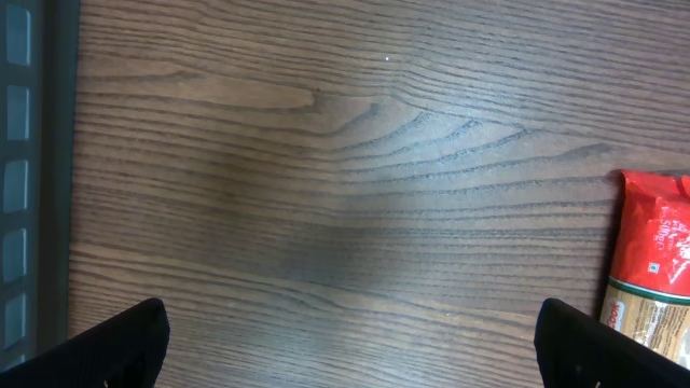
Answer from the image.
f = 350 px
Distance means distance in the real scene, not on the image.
**Question:** Any idea how far point (x=449, y=302) is from point (x=264, y=179)? A rough figure will do.
**Answer:** 15 centimetres

**Question:** In three-dimensional space, how far apart are point (x=579, y=208) and point (x=290, y=51)? A rough figure will do.
**Answer:** 21 centimetres

**Question:** I'm checking: point (x=579, y=208) further than 39 centimetres from the camera? (yes/no)
**Answer:** No

**Question:** At what distance from the camera does point (x=153, y=53) appear? A rough figure will do.
**Answer:** 21 centimetres

